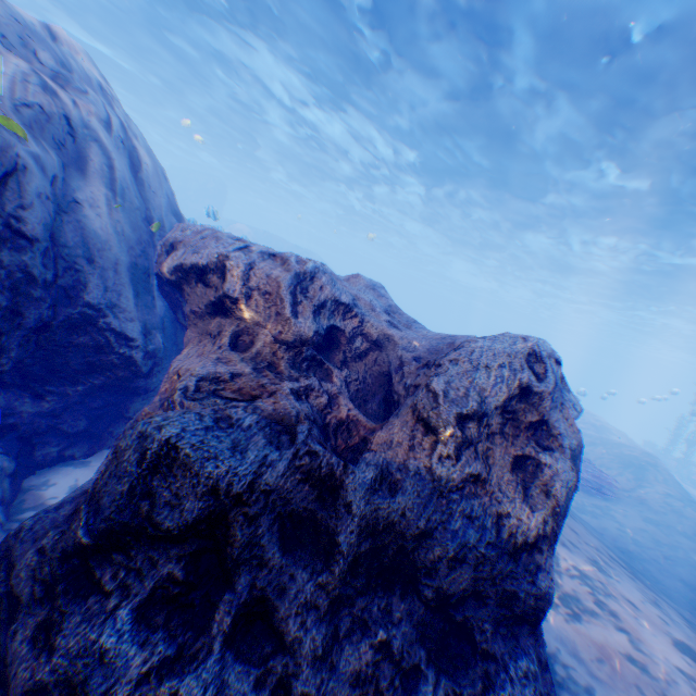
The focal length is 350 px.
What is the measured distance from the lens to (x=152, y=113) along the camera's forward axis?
33.6m

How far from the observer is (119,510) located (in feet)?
7.01

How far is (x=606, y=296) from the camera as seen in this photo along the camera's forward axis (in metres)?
34.6

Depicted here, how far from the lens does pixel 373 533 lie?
2533mm

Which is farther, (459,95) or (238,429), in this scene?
(459,95)

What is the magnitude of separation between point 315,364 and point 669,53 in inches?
536

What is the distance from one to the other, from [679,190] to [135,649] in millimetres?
21853

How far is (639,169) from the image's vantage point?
47.8 ft

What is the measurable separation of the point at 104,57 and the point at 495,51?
27.9 m

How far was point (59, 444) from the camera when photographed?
473 cm

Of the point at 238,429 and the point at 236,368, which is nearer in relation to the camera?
the point at 238,429

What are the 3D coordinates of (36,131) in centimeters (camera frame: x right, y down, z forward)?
(-366, -255, 409)

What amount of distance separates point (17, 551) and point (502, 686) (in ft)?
11.4

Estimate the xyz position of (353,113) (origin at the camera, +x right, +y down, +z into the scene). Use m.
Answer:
(0.33, -12.87, 19.11)

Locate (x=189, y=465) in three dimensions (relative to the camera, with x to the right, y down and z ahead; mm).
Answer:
(-980, 730, 2154)

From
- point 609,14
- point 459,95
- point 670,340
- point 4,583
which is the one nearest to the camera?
point 4,583

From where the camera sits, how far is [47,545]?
2205 mm

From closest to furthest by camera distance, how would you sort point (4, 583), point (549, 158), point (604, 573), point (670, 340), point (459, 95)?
1. point (4, 583)
2. point (604, 573)
3. point (459, 95)
4. point (549, 158)
5. point (670, 340)

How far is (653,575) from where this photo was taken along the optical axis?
7762 mm

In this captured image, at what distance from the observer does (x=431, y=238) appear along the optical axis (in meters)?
39.1

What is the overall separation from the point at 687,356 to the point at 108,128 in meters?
65.4

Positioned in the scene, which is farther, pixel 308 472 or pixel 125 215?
pixel 125 215

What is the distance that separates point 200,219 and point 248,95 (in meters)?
22.7
